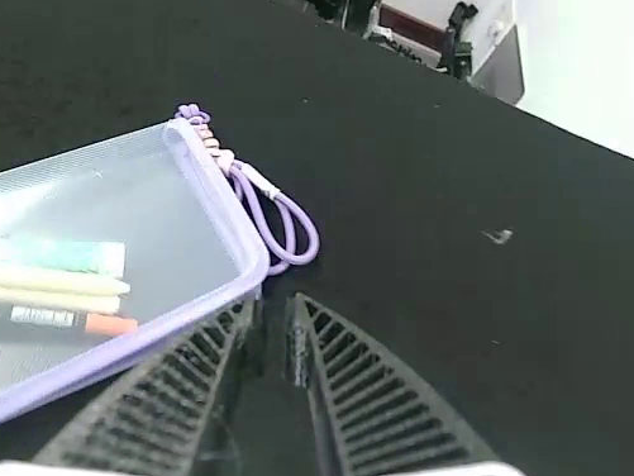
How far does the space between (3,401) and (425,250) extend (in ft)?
0.843

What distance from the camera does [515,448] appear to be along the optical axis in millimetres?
337

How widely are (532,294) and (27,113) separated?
34.8 centimetres

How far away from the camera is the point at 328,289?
1.145ft

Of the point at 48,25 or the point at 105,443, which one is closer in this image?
the point at 105,443

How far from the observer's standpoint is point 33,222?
32.0 centimetres

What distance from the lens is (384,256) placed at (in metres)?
0.373

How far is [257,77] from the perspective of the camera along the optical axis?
424 millimetres

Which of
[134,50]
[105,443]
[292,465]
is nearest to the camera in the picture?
[105,443]

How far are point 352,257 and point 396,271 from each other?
3.0cm

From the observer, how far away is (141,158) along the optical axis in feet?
1.180

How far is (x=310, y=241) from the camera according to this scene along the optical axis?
0.361 metres

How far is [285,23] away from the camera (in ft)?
1.533

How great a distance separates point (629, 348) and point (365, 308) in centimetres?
19.0

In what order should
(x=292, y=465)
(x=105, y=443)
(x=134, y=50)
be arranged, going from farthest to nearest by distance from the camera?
(x=134, y=50) → (x=292, y=465) → (x=105, y=443)

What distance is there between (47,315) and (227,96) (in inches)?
7.59

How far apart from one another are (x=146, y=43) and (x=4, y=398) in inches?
10.14

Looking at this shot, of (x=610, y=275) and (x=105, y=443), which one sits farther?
(x=610, y=275)

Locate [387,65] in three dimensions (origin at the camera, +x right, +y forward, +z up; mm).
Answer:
(60, 479, 145)

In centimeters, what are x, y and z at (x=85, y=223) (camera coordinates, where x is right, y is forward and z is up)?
(-13.3, 32.9, 0.8)

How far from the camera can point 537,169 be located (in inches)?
18.38

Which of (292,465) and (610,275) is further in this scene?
(610,275)

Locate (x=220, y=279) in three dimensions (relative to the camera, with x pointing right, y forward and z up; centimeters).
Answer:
(-5.6, 33.3, -2.4)
